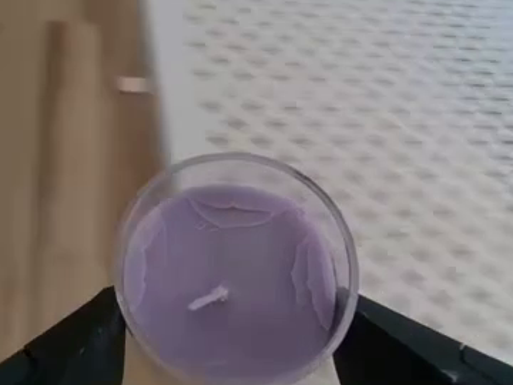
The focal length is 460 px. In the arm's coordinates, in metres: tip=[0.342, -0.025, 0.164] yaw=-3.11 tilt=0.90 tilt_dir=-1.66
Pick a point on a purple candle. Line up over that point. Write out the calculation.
Purple candle: at (235, 287)
Where the gripper would land: (236, 305)
Gap right in the image: about -0.002 m
Gap up in the image: about 0.000 m
Image right, in the arm's axes = (cos(yaw), sin(yaw)) = (cos(-3.11), sin(-3.11)) = (-1.000, -0.032)
Image up, in the arm's axes = (-sin(yaw), cos(yaw)) = (0.032, -1.000)
Move = gap right * image right + gap up * image up = -0.002 * (-1.000, -0.032) + 0.000 * (0.032, -1.000) = (0.002, 0.000) m
Goal = tip + move = (0.342, -0.025) + (0.002, 0.000) = (0.344, -0.025) m
Distance to move = sqrt(0.002^2 + 0.000^2) = 0.002 m
Lined up to begin with (within 0.02 m)? 0.002 < 0.02, so yes
